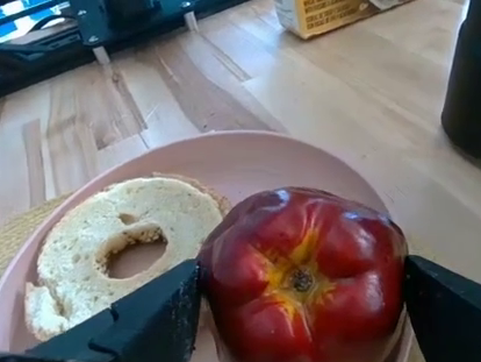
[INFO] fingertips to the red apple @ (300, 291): 12 mm
